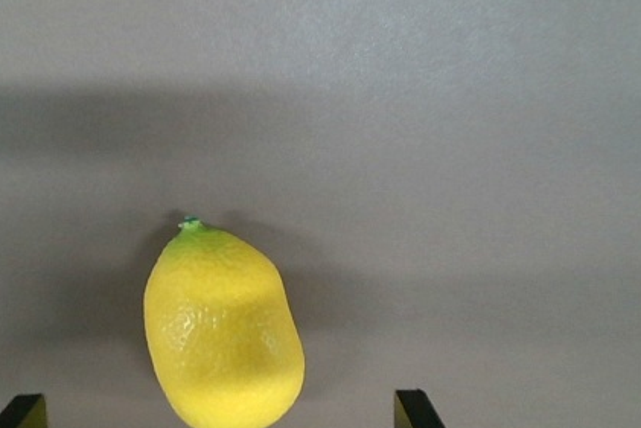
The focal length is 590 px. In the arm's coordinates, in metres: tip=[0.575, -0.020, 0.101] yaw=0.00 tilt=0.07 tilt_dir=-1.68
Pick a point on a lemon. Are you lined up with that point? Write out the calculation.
Lemon: at (221, 334)
Spot straight below the gripper: (231, 314)
Error right in the image ≈ -0.004 m
Error up in the image ≈ -0.007 m
Image right, in the arm's axes = (cos(yaw), sin(yaw)) = (cos(0.00), sin(0.00)) = (1.000, 0.000)
Image up, in the arm's axes = (-sin(yaw), cos(yaw)) = (0.000, 1.000)
Move = error right * image right + error up * image up = -0.004 * (1.000, 0.000) + (-0.007) * (0.000, 1.000) = (-0.004, -0.007) m
Target = tip + move = (0.575, -0.020) + (-0.004, -0.007) = (0.571, -0.027) m
Distance to move = sqrt((-0.004)^2 + (-0.007)^2) = 0.008 m
Lined up (within 0.02 m)? 0.008 < 0.02, so yes
